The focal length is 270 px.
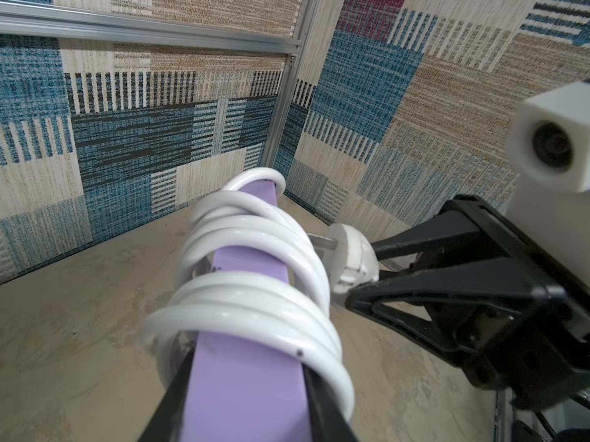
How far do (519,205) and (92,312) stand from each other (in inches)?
20.96

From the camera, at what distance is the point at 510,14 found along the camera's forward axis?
525 millimetres

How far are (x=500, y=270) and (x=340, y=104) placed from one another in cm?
64.8

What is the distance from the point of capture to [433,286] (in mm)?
153

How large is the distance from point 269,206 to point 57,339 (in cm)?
44.6

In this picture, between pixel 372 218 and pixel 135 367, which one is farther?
pixel 372 218

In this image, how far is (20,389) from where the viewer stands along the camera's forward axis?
300 millimetres

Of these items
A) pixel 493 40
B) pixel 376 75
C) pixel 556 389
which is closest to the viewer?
pixel 556 389

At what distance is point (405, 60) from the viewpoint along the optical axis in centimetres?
62.1

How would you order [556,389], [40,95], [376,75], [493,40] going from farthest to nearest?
1. [376,75]
2. [493,40]
3. [40,95]
4. [556,389]

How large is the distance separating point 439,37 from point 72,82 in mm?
669

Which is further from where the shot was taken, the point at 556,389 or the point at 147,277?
the point at 147,277

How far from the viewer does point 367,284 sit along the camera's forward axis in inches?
6.45

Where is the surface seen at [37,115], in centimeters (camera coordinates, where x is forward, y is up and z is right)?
(31.3, 13.9, -36.0)

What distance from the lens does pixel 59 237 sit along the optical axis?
424mm

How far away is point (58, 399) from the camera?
0.31m

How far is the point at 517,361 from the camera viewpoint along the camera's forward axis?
6.60 inches

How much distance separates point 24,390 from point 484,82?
0.88 meters

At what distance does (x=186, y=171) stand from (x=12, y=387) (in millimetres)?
470

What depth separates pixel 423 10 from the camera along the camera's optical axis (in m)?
0.57

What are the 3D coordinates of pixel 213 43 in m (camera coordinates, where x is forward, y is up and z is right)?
(0.473, 0.315, -0.155)

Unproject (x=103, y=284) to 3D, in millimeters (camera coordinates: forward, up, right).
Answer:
(438, -108, -346)
